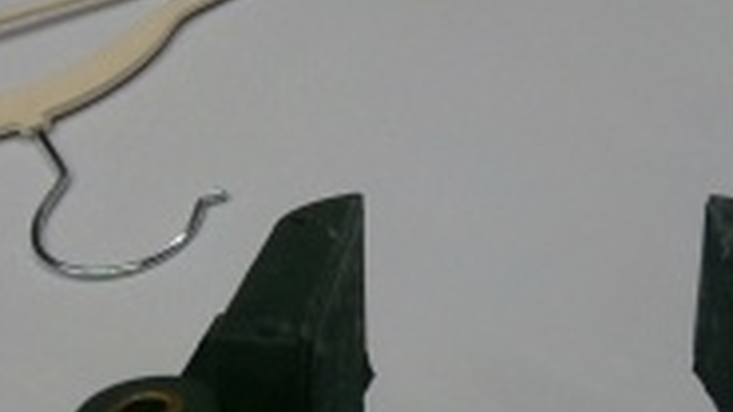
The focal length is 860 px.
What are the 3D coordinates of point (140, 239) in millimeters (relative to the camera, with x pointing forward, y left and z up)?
(248, 62, -9)

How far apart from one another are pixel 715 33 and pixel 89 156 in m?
0.223

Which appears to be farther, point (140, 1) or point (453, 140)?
point (140, 1)

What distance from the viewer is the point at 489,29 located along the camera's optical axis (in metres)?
0.322

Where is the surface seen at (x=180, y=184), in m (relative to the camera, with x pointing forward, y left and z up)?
(0.266, 0.055, 0.007)

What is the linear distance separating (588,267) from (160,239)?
0.388 feet

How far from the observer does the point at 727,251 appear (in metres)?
0.091

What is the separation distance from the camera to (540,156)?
0.862 ft

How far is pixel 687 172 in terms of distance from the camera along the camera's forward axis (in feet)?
0.826

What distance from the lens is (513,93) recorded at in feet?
0.949

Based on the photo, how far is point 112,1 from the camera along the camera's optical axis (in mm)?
356

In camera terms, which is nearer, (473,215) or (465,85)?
(473,215)

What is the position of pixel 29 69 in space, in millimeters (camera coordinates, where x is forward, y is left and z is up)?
(322, 119, 49)

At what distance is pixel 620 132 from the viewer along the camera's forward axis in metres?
0.269

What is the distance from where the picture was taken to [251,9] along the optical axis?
345 mm

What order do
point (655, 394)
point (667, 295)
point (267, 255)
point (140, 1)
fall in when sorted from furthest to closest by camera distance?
point (140, 1), point (667, 295), point (655, 394), point (267, 255)

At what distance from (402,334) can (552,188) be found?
69 millimetres

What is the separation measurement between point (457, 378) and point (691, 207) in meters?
0.090

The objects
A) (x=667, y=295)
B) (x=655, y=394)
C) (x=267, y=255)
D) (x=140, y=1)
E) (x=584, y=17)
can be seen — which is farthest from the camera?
(x=140, y=1)

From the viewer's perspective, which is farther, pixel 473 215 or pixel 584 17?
pixel 584 17

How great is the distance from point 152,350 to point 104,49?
14.7cm

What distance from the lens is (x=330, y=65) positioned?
31.0 centimetres

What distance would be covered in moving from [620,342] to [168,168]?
0.146 meters
